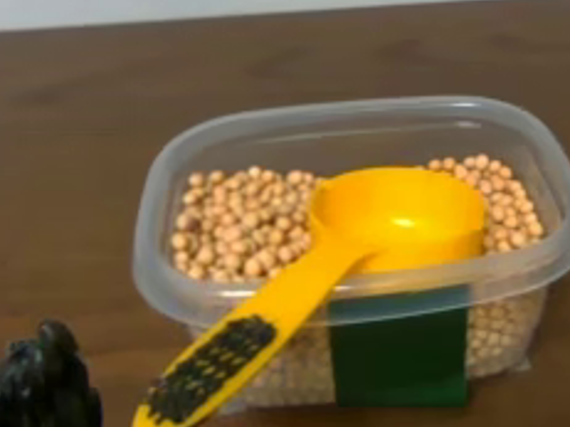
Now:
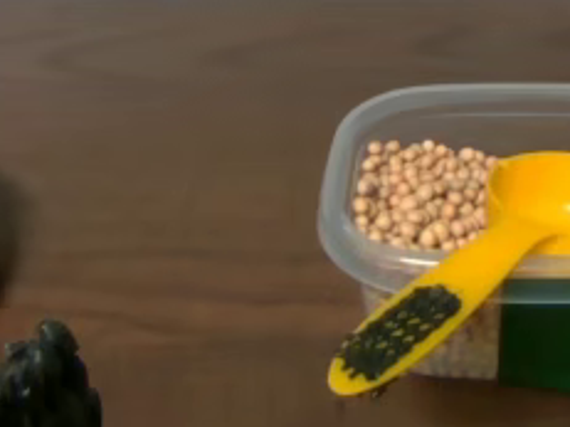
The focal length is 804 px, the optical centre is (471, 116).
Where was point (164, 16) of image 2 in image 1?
out of view
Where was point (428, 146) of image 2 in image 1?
[254, 173]
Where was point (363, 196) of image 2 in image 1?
[184, 231]
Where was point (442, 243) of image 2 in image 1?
[269, 270]
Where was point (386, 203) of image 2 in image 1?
[209, 236]
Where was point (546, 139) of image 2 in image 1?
[374, 155]
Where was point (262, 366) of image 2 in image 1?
hidden
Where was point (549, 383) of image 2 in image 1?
[389, 399]
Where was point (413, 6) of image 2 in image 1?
[246, 29]
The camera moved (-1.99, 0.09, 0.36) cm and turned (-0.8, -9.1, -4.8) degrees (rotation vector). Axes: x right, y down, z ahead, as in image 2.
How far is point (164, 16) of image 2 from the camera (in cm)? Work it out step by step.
In image 1: out of view, so can't triangulate
Depth ≈ 57.9 cm
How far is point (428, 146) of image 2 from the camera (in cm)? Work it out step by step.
In image 1: (254, 173)
Lens distortion: small
Corrected for the turn = (254, 173) rotated by (0.8, 9.1, 4.8) degrees = (383, 148)
Shift in x = 383 - 428 = -45 px
Pixels from centre = 383 - 471 = -88 px
Depth = (focal length × move right - pixels from centre × move ahead) / shift = (804 × (-1.99) - (-88) × 0.36) / (-45) = (-1599.96 - (-31.68)) / (-45) = -1568.28 / (-45) = 34.9 cm
